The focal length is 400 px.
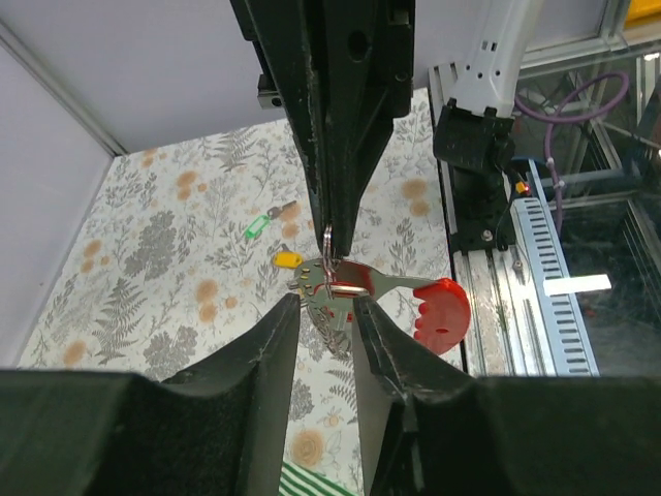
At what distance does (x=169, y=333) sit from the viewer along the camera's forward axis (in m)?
0.599

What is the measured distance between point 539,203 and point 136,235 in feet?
2.221

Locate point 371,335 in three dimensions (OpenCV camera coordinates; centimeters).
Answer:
(1.0, 2.1, 10.2)

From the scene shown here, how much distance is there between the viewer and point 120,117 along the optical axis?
34.66 inches

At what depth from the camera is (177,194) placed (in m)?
0.772

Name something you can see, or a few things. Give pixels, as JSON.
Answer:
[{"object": "toothed silver blade", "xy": [333, 333]}]

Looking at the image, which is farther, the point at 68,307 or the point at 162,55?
the point at 162,55

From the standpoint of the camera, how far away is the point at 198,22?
0.701 m

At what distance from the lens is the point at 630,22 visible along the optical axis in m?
0.666

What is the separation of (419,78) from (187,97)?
47.4 cm

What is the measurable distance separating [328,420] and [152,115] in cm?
75.0

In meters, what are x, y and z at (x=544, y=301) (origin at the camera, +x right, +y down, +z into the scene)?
(0.247, 0.056, 0.467)

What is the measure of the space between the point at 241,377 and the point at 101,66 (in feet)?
3.016

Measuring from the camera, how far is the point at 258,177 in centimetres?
73.1

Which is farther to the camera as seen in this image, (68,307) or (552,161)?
(68,307)

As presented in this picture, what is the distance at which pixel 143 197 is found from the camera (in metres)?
0.801

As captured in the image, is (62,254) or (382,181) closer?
(382,181)

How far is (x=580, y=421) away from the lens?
0.102 ft
